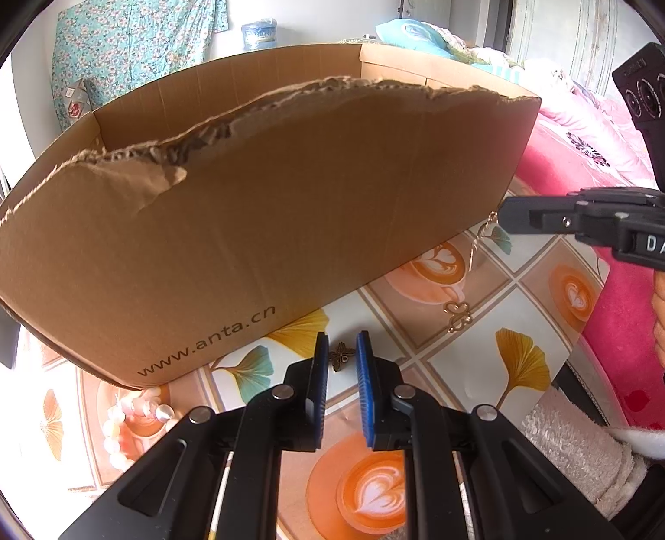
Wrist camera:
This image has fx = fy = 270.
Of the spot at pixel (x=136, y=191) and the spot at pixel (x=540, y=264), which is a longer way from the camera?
The spot at pixel (x=540, y=264), it's more distant.

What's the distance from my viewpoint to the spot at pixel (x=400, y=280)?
I'd estimate 15.2 cm.

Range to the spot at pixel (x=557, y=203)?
9.2 cm or so.

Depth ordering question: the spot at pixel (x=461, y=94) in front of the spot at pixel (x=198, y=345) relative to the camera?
Yes.

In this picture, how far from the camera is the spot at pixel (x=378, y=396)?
Looks like 7.4 cm.

